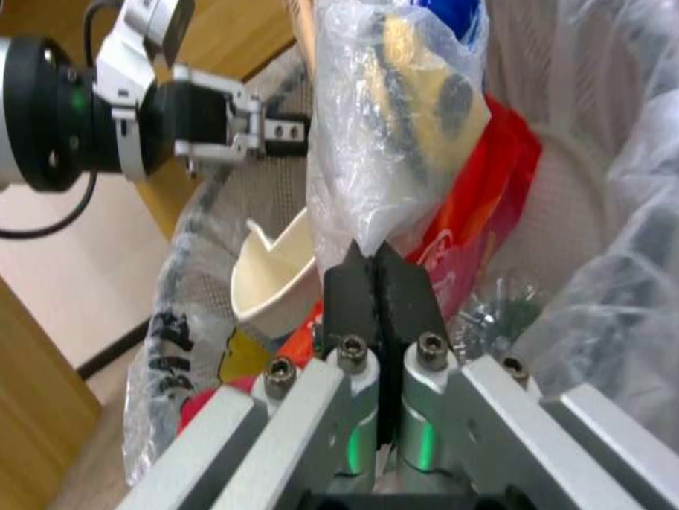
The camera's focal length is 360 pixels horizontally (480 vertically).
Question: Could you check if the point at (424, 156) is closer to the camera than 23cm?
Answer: Yes

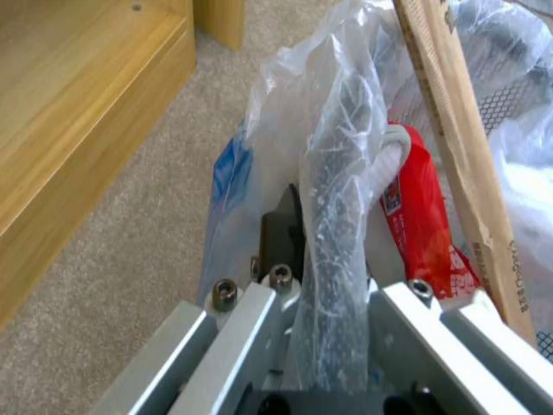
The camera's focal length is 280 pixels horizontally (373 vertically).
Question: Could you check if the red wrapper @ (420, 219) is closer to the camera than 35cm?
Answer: Yes

